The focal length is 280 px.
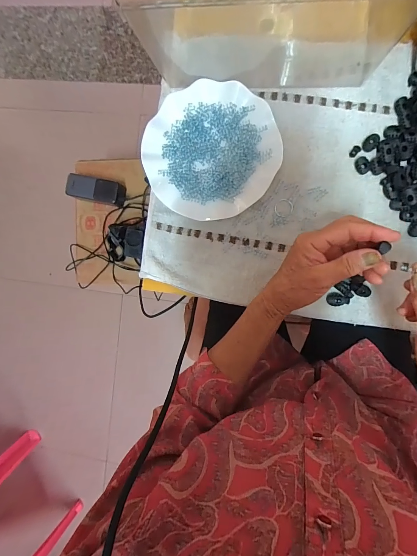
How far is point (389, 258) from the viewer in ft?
1.247

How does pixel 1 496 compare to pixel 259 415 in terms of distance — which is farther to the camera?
pixel 1 496

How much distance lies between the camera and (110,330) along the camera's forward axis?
4.697 ft

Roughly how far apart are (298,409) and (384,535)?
0.429ft

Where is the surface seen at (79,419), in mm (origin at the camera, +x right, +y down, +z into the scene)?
(-584, 641, 1279)

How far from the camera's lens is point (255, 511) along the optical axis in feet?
0.782

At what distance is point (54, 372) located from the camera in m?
1.219

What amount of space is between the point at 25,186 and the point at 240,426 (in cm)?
169.0

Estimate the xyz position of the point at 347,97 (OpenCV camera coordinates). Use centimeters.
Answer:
(18.7, -24.4, 38.1)

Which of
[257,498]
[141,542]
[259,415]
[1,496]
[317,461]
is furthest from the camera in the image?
[1,496]

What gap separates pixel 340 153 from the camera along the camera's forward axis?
384 millimetres

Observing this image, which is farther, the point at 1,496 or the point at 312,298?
the point at 1,496

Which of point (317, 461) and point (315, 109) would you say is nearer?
point (317, 461)

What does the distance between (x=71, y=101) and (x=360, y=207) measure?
42.95 inches

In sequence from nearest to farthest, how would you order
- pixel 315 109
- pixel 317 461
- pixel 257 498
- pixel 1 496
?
1. pixel 257 498
2. pixel 317 461
3. pixel 315 109
4. pixel 1 496

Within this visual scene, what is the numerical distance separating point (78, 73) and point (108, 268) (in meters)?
0.733

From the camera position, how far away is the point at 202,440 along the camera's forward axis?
29.0 cm

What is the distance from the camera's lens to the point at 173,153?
0.403 m

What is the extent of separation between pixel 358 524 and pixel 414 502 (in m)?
0.057

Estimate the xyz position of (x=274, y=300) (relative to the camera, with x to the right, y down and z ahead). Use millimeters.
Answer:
(76, 26, 324)

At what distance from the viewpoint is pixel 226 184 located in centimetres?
39.5

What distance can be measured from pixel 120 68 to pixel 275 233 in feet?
2.987

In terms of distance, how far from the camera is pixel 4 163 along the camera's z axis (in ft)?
4.556
